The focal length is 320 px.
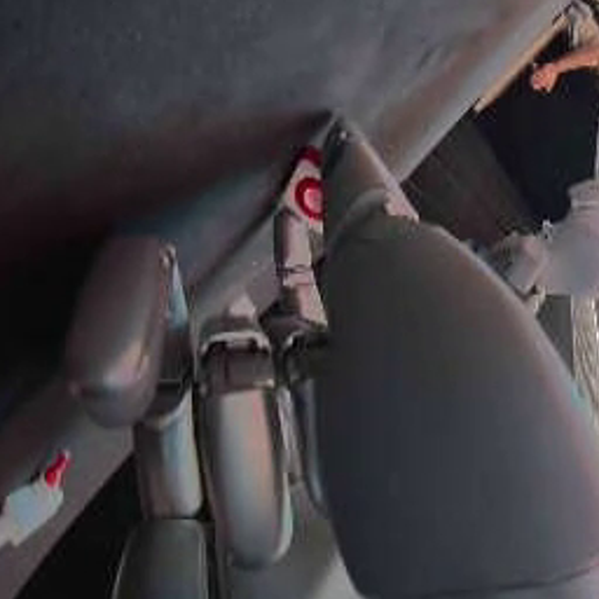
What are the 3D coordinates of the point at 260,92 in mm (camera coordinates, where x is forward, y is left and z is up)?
(70, 11, 39)

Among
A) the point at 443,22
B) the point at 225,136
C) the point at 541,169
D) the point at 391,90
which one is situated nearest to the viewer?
the point at 225,136

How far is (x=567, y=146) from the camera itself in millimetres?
1666

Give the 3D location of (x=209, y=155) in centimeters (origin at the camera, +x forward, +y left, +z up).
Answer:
(7.5, 2.3, 2.8)

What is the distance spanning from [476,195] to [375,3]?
196.5 centimetres

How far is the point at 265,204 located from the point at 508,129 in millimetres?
2655

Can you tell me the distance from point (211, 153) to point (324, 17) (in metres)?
0.037

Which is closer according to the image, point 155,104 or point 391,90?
point 155,104

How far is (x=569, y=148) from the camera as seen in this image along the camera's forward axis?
1.656 metres

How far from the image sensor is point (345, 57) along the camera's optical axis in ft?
0.272

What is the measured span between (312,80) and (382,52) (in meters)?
0.036

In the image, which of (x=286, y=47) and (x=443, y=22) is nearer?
(x=286, y=47)

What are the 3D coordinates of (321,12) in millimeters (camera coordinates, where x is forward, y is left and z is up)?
(60, -2, 51)

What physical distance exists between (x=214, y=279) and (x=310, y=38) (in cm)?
10.7

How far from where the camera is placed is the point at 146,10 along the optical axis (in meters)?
0.034

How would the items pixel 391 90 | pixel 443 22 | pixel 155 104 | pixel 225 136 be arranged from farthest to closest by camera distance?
pixel 391 90 → pixel 443 22 → pixel 225 136 → pixel 155 104

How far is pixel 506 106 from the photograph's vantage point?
1.892 m

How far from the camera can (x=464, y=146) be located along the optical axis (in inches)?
72.38

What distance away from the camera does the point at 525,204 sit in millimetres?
2064

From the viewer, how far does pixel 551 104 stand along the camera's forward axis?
162.1 cm

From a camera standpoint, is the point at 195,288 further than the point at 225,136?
Yes

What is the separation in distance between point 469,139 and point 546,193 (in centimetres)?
78.5

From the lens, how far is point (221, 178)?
89mm
